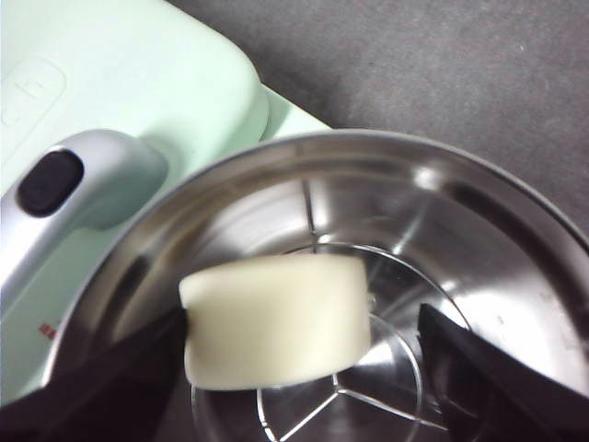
[request] What distance separates the smooth bun near (277, 332) from the camera? A rough figure will do.
[reply] about 12 cm
[request] Which is nearer in depth, the surface at (169, 122) or the surface at (135, 349)?
[reply] the surface at (135, 349)
[request] Quick check: how far is the smooth bun near (277, 332) from the surface at (420, 108)? A rough figure will do.
[reply] about 20 cm
